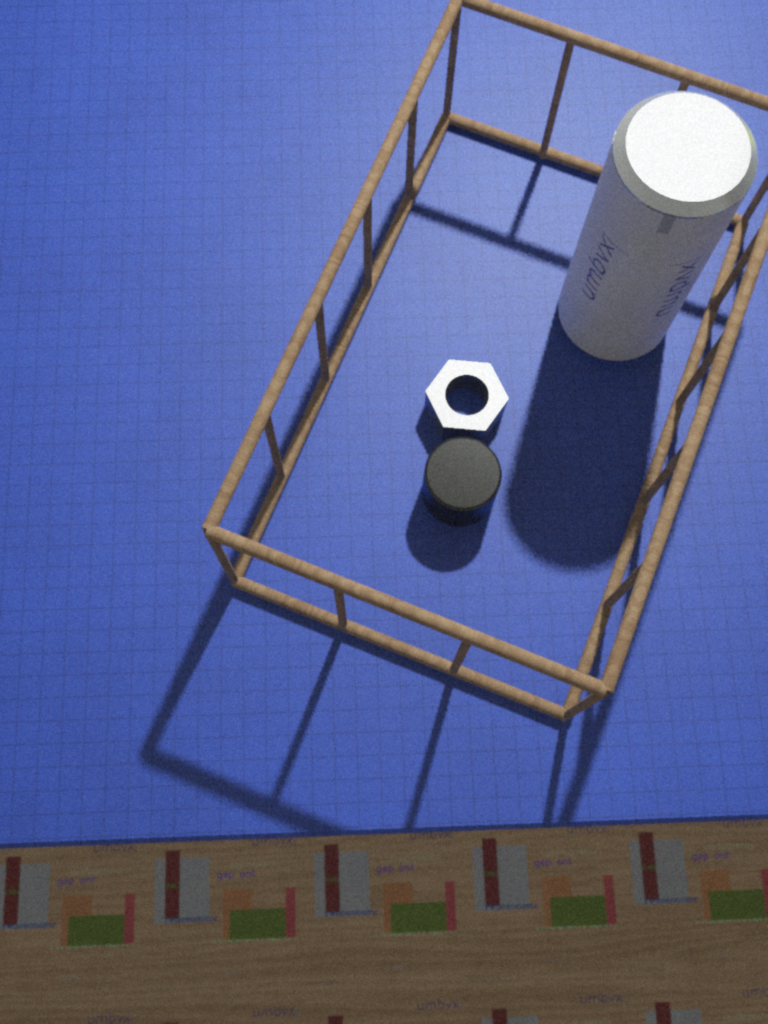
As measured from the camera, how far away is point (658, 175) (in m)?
0.402

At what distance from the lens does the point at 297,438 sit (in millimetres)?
508

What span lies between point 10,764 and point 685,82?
15.87 inches

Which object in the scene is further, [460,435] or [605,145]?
[605,145]

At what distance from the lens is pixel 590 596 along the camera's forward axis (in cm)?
49.6

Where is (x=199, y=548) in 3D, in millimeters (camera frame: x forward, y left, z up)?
(500, 82, -16)

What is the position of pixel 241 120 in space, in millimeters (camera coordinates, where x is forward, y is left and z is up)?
(562, 71, 196)

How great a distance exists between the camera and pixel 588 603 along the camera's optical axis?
19.48 inches

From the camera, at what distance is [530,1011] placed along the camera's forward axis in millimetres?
1317

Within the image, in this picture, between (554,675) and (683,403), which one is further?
(683,403)

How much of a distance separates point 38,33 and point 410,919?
1082mm

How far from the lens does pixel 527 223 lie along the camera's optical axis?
1.797 feet

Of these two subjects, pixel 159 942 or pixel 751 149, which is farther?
pixel 159 942

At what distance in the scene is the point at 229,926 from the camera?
134.0cm

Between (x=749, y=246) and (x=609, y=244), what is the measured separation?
0.073m

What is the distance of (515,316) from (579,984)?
3.407 ft

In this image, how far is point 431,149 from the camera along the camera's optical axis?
551 mm
